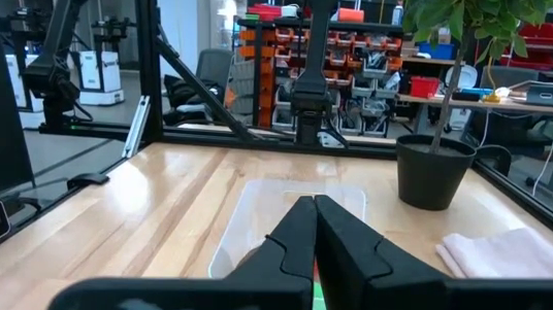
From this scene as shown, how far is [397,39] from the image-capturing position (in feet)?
6.923

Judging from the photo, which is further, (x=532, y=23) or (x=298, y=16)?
(x=298, y=16)

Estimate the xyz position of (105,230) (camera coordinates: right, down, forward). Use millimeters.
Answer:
(-219, 97, 429)

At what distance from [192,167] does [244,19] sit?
219.2 centimetres

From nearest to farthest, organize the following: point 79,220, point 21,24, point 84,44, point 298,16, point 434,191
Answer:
point 79,220, point 434,191, point 298,16, point 21,24, point 84,44

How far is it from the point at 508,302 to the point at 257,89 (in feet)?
8.741

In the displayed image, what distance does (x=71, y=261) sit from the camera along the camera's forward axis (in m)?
0.367

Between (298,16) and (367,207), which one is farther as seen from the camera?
(298,16)

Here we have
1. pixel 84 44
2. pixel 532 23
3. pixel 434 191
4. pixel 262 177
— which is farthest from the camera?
pixel 84 44

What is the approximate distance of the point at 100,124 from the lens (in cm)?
81.5

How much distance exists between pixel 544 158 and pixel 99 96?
4.832 metres

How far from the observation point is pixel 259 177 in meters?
0.611

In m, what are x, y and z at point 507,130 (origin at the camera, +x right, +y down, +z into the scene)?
(1.785, -0.192, 2.539)

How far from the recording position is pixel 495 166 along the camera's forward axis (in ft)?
2.338

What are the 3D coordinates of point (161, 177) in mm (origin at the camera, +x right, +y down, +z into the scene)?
(-203, 40, 589)

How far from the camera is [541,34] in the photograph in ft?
11.809

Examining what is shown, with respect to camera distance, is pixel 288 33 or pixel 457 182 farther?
pixel 288 33

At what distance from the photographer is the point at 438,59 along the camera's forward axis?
11.558 ft

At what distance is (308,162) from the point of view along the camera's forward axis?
701mm

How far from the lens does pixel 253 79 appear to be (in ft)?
8.791

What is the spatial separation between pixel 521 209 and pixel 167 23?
16.948ft

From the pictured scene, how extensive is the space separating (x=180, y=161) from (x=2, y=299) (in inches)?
15.08

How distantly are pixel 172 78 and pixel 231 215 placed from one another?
6.534ft
